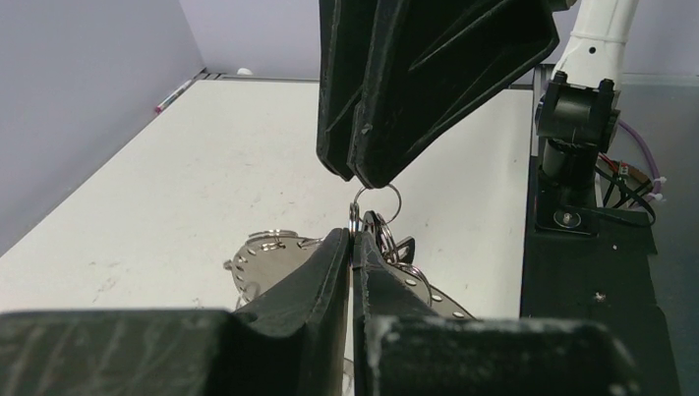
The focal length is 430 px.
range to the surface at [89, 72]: 76.6 centimetres
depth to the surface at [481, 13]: 13.2 centimetres
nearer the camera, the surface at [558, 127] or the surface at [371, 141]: The surface at [371, 141]
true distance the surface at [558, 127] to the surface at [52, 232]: 71.6 centimetres
